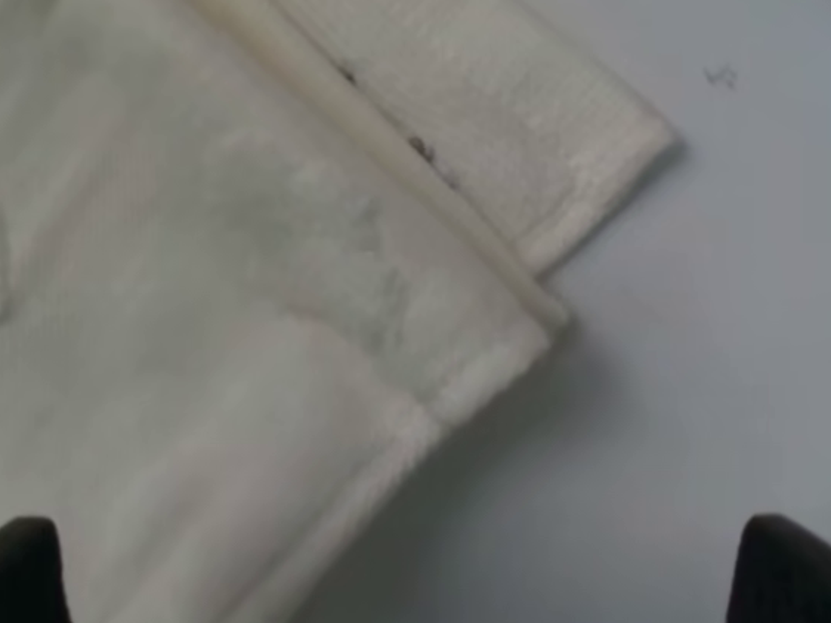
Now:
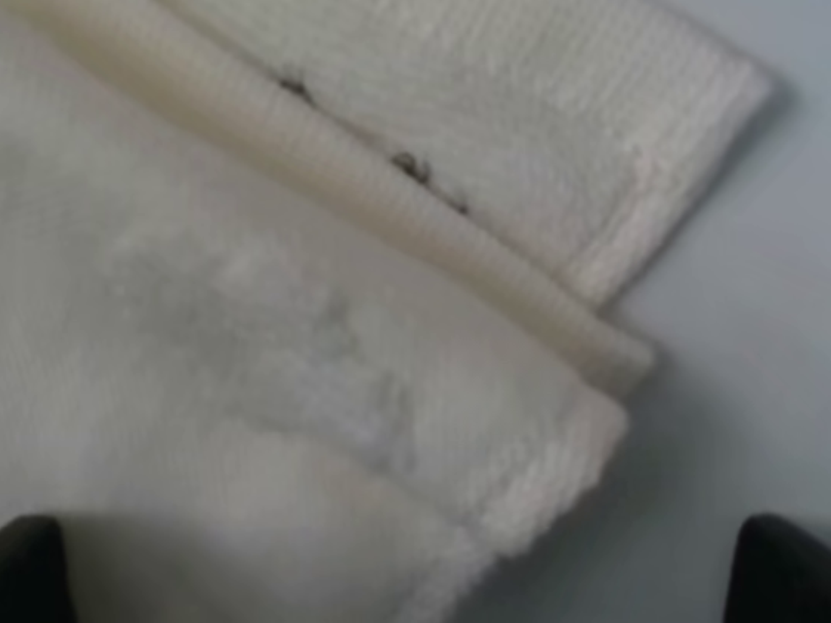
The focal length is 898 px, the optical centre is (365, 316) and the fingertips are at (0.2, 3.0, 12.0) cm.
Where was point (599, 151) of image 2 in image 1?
[553, 163]
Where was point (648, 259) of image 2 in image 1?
[574, 247]
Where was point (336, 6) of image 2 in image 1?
[389, 26]
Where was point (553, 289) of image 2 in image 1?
[506, 252]
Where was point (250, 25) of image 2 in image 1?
[324, 26]
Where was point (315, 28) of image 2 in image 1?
[371, 38]
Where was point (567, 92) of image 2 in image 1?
[537, 118]
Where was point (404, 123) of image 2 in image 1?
[421, 117]
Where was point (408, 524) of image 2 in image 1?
[379, 403]
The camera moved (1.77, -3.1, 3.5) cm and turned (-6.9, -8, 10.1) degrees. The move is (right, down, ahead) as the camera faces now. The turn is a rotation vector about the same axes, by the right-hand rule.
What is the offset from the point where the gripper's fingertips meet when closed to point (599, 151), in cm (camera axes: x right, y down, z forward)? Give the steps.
Match in image 1: (553, 163)
Lens distortion: small
With the camera's turn undone = (553, 163) rotated by (6.9, 8, -10.1) degrees = (654, -4)
Disparity in y = -4 - 151 = -155 px
Pixels from centre = -4 - 316 = -320 px
Depth = (focal length * move down - pixels from centre * move ahead) / disparity = (898 * (-3.1) - (-320) * 3.5) / (-155) = (-2783.8 - (-1120)) / (-155) = -1663.8 / (-155) = 10.7 cm
Right of the camera = (x - centre x) * depth / focal length = (599 - 365) * 10.7 / 898 = 2.8 cm
Down from the camera = (y - centre y) * depth / focal length = (151 - 316) * 10.7 / 898 = -2.0 cm
Offset = (right, down, depth) - fingertips = (2.8, -2.0, 10.7) - (0.2, 3.0, 12.0) = (2.6, -5.0, -1.3) cm
If I closed now, would that point be between the fingertips? no
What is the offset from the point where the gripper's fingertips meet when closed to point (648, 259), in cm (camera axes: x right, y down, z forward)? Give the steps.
Match in image 1: (574, 247)
Lens distortion: small
With the camera's turn undone = (574, 247) rotated by (6.9, 8, -10.1) degrees = (690, 82)
Disparity in y = 82 - 259 = -177 px
Pixels from centre = 82 - 316 = -234 px
Depth = (focal length * move down - pixels from centre * move ahead) / disparity = (898 * (-3.1) - (-234) * 3.5) / (-177) = (-2783.8 - (-819)) / (-177) = -1964.8 / (-177) = 11.1 cm
Right of the camera = (x - centre x) * depth / focal length = (648 - 365) * 11.1 / 898 = 3.5 cm
Down from the camera = (y - centre y) * depth / focal length = (259 - 316) * 11.1 / 898 = -0.7 cm
Offset = (right, down, depth) - fingertips = (3.5, -0.7, 11.1) - (0.2, 3.0, 12.0) = (3.3, -3.7, -0.9) cm
If I closed now, would that point be between the fingertips? no
